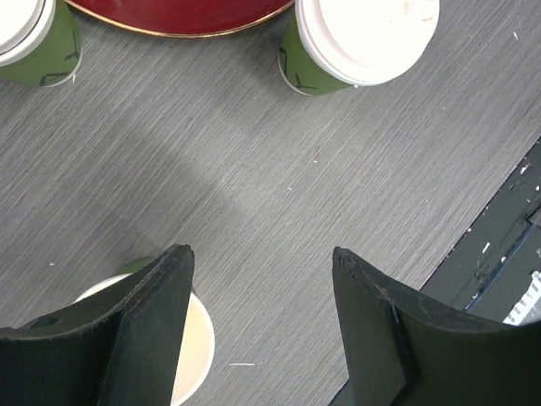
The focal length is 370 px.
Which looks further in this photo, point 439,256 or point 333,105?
point 439,256

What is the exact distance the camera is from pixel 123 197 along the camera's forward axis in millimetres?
302

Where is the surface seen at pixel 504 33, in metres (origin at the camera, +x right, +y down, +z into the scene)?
(0.238, -0.172, 0.370)

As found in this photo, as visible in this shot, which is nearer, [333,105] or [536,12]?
[333,105]

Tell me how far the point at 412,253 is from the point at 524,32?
256 millimetres

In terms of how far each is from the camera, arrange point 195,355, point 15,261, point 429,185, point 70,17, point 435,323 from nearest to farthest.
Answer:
point 435,323, point 195,355, point 70,17, point 15,261, point 429,185

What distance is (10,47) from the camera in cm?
17.8

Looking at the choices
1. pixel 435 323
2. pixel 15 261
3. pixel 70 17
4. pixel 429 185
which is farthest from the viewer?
pixel 429 185

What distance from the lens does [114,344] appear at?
73 mm

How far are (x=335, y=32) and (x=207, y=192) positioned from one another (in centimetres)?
16.8

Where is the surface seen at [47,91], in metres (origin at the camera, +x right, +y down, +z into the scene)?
(-0.175, -0.088, 0.284)

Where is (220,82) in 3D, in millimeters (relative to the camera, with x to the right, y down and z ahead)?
(-42, -103, 312)

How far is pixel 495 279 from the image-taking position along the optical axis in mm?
389

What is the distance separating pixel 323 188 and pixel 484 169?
178mm

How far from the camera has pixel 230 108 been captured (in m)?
0.316

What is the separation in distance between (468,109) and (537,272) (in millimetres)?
199

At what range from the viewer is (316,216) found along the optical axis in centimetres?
34.1

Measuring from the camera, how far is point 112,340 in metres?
0.072

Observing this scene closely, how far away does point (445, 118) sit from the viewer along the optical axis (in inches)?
14.27

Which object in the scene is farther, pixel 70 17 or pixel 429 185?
pixel 429 185

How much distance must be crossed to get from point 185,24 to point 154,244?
0.183 m

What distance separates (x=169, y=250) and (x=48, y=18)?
14.5 centimetres

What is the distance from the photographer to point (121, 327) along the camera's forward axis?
0.076 meters
